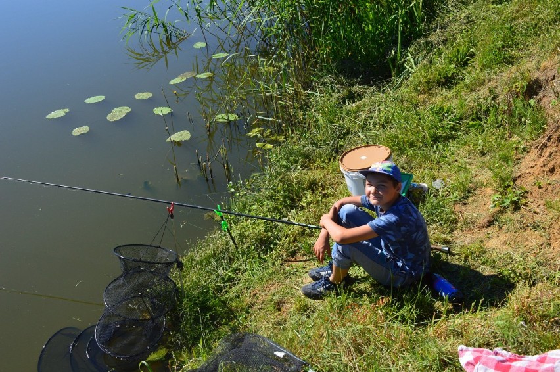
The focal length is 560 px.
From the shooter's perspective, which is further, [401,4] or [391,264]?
[401,4]

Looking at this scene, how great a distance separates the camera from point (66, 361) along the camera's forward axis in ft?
11.9

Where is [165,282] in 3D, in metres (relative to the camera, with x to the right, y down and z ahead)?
(-0.76, 0.64, 3.69)

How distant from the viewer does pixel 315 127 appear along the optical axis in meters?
5.37

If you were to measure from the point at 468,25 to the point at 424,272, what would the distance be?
338 cm

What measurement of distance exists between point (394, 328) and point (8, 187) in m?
4.25

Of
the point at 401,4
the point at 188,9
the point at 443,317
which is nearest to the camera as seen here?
the point at 443,317

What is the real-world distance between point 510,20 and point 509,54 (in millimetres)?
618

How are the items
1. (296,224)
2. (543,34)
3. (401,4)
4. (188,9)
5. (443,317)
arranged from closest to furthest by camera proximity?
(443,317) < (296,224) < (543,34) < (401,4) < (188,9)

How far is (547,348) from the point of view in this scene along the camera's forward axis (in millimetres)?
2469

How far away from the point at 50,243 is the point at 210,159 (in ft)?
5.52

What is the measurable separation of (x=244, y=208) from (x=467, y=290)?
2.07 metres

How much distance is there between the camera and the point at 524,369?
7.58 ft

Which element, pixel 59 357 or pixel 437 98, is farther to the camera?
pixel 437 98

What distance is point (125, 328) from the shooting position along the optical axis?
369cm

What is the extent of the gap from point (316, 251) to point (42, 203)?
321 cm

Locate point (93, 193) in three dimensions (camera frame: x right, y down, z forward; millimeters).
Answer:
(-1781, 72, 5348)

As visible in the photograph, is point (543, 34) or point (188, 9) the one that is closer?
point (543, 34)

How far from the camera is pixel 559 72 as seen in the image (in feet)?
13.4

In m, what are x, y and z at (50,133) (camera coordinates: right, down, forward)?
(-2.59, -0.59, 6.31)

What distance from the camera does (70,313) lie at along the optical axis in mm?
4086

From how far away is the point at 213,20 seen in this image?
7734mm

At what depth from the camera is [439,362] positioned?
261 cm
